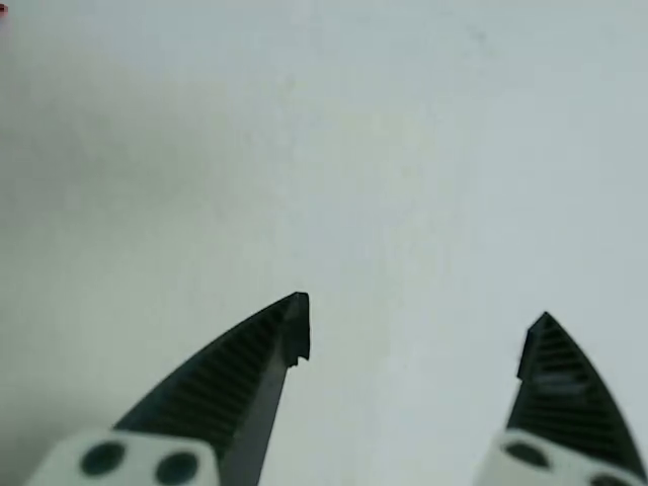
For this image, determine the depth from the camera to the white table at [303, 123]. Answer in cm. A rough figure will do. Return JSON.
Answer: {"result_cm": 29}
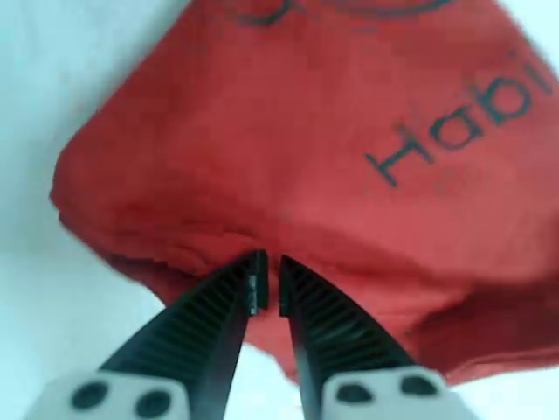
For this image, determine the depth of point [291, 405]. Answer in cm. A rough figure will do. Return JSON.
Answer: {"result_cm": 20}
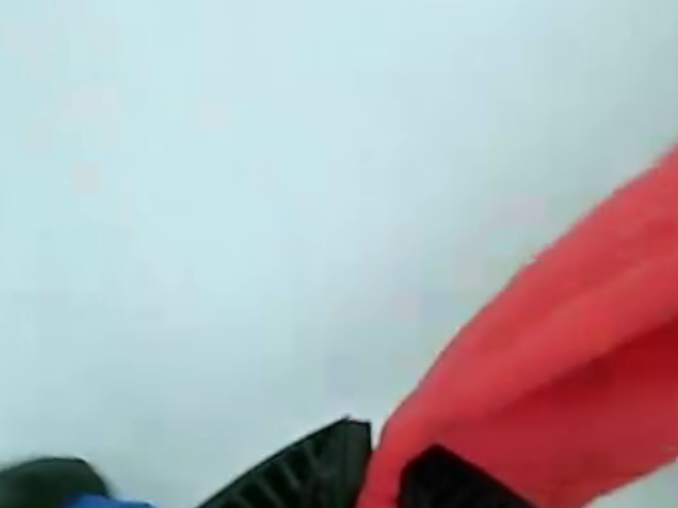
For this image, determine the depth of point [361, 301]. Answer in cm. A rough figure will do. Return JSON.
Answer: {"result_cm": 36}
